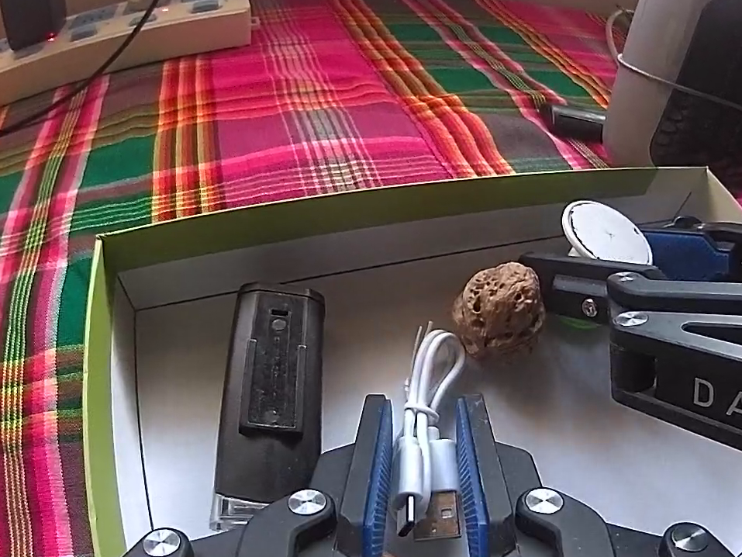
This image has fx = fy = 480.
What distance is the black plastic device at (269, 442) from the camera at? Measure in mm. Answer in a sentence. The z-distance from the camera to the black plastic device at (269, 442) is 98 millimetres.
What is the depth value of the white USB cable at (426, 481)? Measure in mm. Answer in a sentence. Along the camera's viewing axis, the white USB cable at (426, 481) is 108 millimetres out.
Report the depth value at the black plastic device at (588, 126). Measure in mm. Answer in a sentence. The camera sees the black plastic device at (588, 126) at a depth of 244 millimetres.
